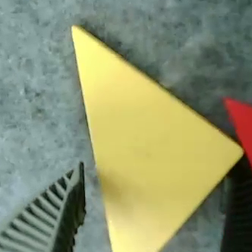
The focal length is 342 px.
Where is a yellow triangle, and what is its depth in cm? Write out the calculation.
Pixel: (144, 167)
Edges: (94, 159), (226, 134)
Size in the image = √((226 - 94)² + (159 - 134)²) = 134 px
Actual size ≈ 4.5 cm
Depth = focal length · actual size / size in the image = 342 · 4.5 / 134 = 11.5 cm
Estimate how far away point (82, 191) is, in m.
0.12
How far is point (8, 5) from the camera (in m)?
0.12
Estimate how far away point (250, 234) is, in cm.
8.9
